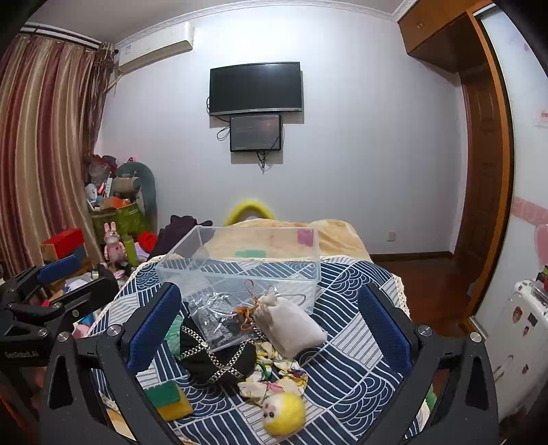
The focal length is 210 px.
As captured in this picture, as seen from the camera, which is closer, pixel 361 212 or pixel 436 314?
pixel 436 314

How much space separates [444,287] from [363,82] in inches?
73.09

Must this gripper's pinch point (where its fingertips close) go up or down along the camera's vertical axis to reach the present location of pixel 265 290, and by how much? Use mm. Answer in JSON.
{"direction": "down", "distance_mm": 48}

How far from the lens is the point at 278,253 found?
0.433m

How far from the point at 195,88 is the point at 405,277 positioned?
94.90 inches

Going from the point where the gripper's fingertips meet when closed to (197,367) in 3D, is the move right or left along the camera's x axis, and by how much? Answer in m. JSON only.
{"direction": "left", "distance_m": 0.082}

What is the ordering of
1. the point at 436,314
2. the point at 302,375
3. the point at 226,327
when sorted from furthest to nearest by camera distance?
the point at 436,314, the point at 226,327, the point at 302,375

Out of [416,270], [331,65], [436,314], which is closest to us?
[436,314]

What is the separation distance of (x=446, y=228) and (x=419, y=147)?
2.949 ft

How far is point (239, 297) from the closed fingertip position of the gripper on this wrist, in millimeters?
166

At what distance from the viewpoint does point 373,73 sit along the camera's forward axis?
4.140ft

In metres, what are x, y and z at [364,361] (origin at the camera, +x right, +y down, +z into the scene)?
(0.119, 0.167, 0.204)

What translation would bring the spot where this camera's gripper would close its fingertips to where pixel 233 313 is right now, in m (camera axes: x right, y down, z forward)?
(-0.044, 0.070, 0.116)

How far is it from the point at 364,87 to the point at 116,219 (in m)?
2.253

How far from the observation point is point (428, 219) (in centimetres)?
161.5

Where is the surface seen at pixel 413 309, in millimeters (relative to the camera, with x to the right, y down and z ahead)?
(1031, 583, 1168)

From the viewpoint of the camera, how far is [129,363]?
0.053 meters

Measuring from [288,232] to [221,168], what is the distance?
1.391 m

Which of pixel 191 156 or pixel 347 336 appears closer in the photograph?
pixel 347 336

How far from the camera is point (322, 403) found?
6.71 inches

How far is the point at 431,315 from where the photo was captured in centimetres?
107.3

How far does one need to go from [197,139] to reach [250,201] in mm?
687

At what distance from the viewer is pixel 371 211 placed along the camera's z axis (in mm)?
1654

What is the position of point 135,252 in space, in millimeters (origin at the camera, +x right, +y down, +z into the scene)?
(-746, 139, 1022)

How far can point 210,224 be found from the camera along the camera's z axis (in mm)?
1073

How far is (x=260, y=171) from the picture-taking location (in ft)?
5.350

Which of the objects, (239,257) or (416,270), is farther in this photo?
(416,270)
